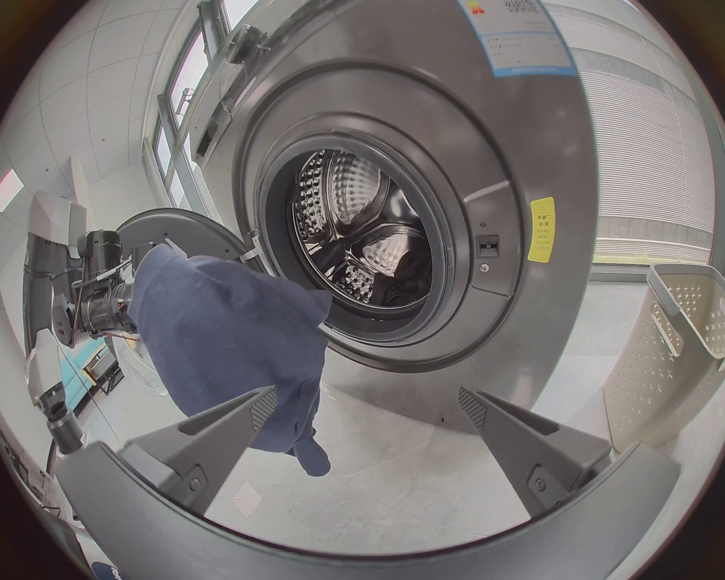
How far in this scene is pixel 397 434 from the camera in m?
0.439

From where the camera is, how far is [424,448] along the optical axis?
0.383 m

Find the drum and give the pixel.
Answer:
(356, 235)

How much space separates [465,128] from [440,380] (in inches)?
13.22

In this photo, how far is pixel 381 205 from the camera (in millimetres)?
481

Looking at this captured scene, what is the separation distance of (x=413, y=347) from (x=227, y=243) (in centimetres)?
38.2

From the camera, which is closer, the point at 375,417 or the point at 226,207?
the point at 226,207

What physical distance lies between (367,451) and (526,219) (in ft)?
1.890

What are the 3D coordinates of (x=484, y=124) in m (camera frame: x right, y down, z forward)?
(0.089, -0.123, 0.104)

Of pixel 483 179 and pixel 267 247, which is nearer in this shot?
pixel 483 179

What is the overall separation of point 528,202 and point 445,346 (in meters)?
0.204

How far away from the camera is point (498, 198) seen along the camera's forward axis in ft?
0.432

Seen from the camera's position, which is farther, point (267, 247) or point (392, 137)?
point (267, 247)

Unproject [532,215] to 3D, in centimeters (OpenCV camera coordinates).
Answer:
(13.4, -5.9, 12.0)

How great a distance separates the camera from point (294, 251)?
1.257 ft

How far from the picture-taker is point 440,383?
0.304 metres

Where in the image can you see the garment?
(225,332)

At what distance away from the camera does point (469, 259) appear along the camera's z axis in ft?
0.583

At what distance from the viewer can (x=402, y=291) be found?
1.282 feet
